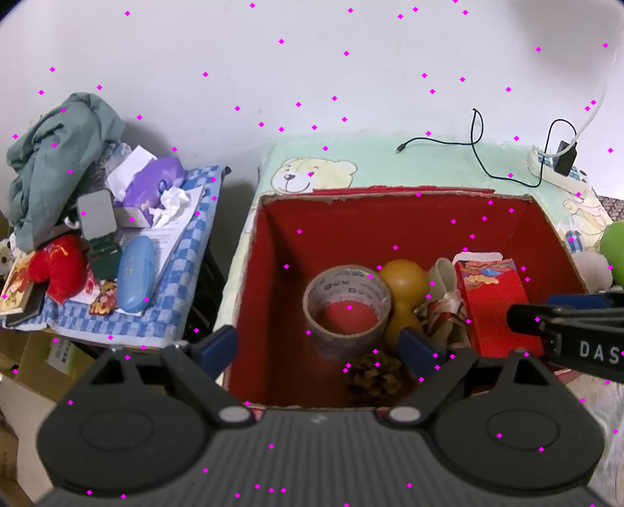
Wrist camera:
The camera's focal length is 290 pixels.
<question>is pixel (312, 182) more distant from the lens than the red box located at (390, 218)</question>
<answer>Yes.</answer>
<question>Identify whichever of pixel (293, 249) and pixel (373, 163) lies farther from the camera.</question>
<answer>pixel (373, 163)</answer>
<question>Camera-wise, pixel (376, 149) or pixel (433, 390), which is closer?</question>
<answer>pixel (433, 390)</answer>
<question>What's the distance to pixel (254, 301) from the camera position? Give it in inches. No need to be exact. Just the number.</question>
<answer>9</answer>
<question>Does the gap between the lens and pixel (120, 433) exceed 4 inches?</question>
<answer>No.</answer>
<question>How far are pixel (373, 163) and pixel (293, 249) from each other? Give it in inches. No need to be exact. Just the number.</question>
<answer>12</answer>
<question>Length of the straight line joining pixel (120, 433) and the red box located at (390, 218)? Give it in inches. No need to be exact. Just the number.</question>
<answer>11</answer>
